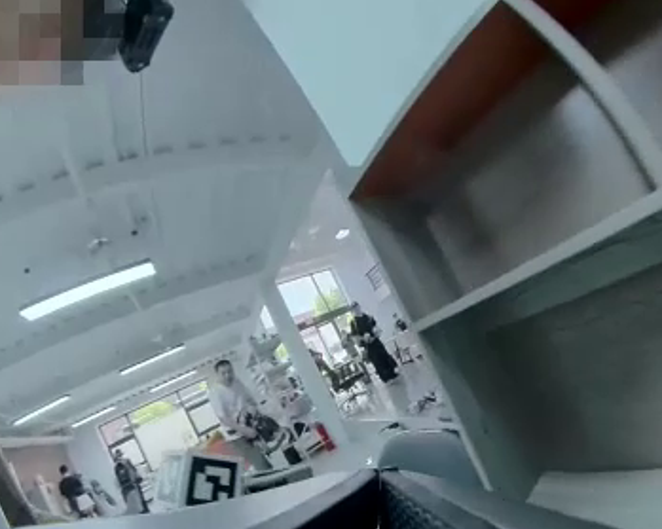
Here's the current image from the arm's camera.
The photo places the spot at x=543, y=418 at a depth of 12.5 inches.
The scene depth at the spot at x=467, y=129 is 13.7 inches.
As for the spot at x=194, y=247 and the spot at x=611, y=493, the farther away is the spot at x=194, y=247.
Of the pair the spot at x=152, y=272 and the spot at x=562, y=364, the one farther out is the spot at x=152, y=272.
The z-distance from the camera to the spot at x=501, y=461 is 11.5 inches.
